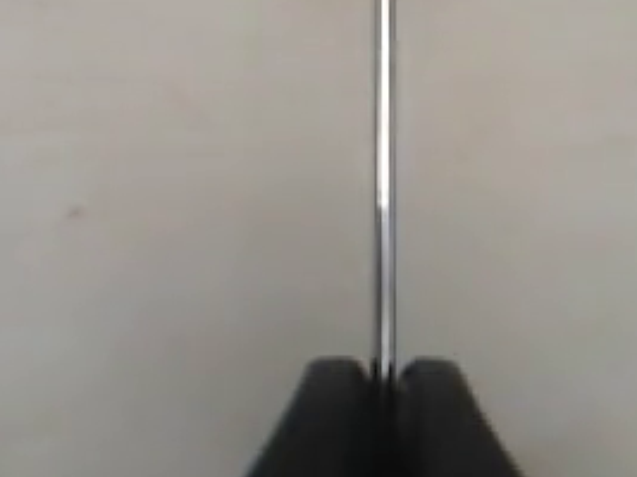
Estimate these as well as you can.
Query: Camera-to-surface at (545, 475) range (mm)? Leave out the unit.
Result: 235
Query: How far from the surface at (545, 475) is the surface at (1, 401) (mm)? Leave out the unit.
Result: 114
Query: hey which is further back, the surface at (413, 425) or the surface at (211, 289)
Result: surface at (211, 289)
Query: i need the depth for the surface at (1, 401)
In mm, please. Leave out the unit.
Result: 167
